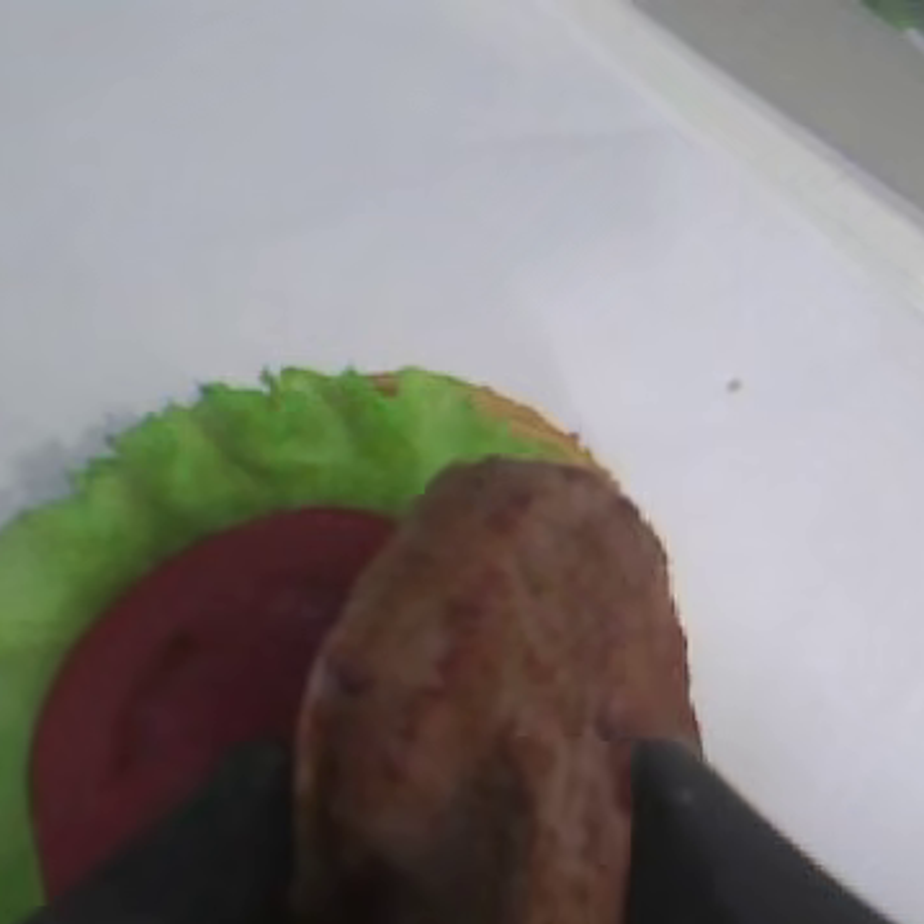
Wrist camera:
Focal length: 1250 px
If someone denied that the ruffled lettuce leaf is nearer the camera than the meat patty, would they be wrong or right? right
After flipping this image so left swaps with right, is the ruffled lettuce leaf on the right or left? right
Reading the photo right to left like a line of Arabic text, do you come to the ruffled lettuce leaf before or after the photo's centre? after
